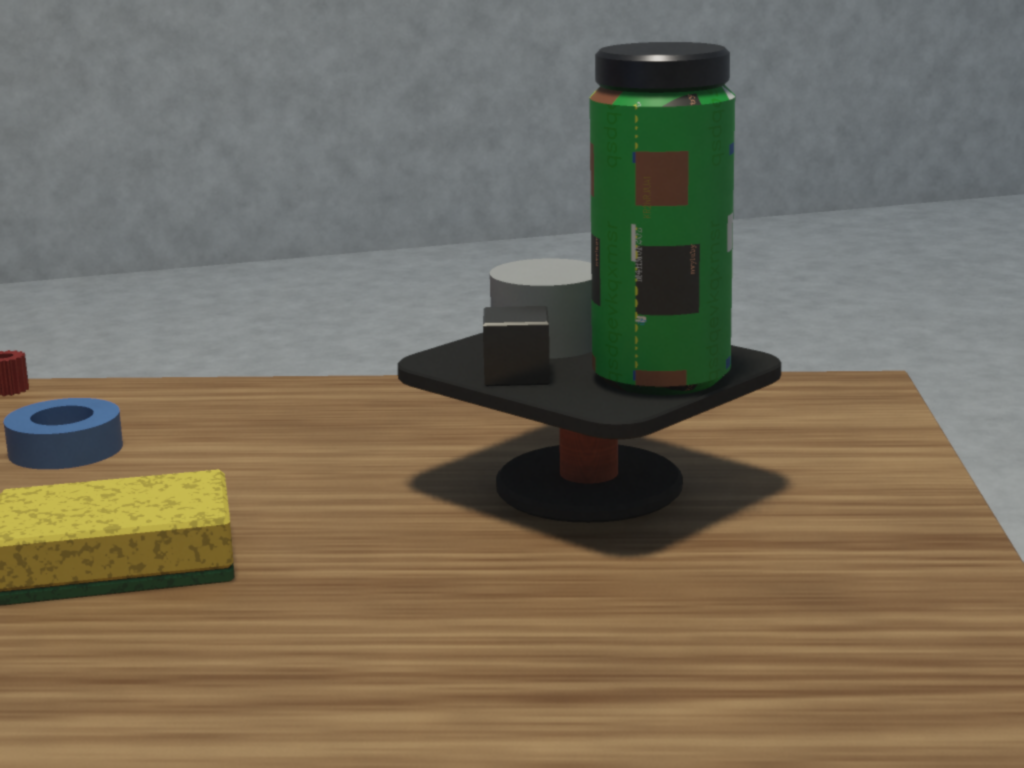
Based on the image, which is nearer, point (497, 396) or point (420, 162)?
point (497, 396)

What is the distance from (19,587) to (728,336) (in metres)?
0.317

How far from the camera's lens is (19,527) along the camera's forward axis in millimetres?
680

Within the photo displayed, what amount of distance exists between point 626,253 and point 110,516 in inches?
9.57

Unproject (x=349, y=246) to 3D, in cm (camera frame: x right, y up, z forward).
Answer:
(-40.5, 34.3, 410.4)

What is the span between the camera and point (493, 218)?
4190 millimetres

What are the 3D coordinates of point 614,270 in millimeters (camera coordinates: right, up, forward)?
(44, 48, 700)

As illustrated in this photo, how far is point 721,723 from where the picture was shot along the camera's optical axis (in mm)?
569

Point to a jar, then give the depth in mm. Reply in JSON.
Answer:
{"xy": [662, 216], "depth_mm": 684}

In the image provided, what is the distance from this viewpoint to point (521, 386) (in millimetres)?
730

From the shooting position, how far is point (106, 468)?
2.714ft

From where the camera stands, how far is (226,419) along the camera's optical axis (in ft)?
2.941

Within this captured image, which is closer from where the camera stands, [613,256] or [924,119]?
[613,256]

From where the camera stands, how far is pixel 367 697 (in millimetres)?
593

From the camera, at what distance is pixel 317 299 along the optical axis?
367.8cm

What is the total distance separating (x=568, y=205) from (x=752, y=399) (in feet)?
11.031

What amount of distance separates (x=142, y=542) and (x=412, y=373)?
14.9 cm

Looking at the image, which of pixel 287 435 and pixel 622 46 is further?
pixel 287 435
